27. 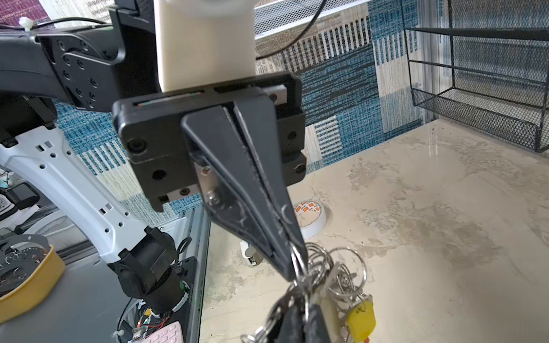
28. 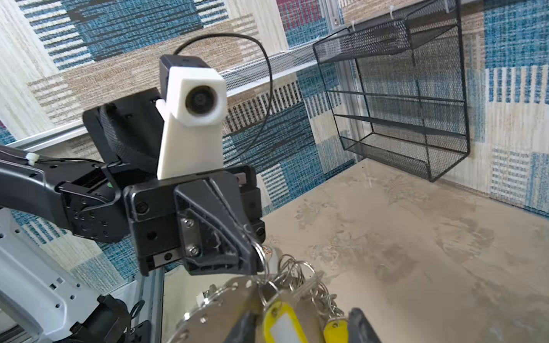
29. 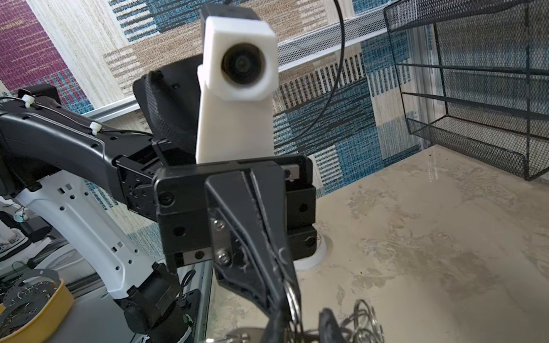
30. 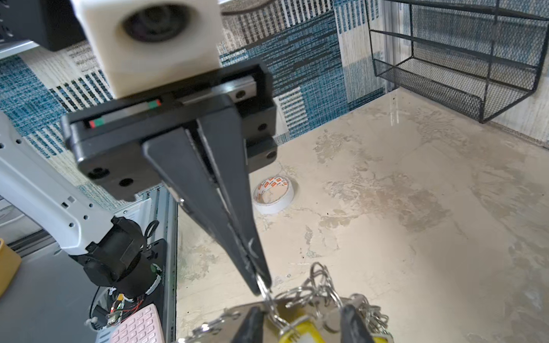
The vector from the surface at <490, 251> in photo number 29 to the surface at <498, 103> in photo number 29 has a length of 12.9 in.
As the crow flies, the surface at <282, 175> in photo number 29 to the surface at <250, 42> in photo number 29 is 2.6 in.
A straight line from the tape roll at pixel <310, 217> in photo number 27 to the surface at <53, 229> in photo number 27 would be 31.6 in long.
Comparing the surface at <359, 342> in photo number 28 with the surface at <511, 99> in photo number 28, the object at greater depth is the surface at <511, 99> in photo number 28.
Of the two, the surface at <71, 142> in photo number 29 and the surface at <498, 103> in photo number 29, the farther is the surface at <498, 103> in photo number 29.
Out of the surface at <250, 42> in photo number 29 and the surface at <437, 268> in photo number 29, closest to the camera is the surface at <250, 42> in photo number 29.
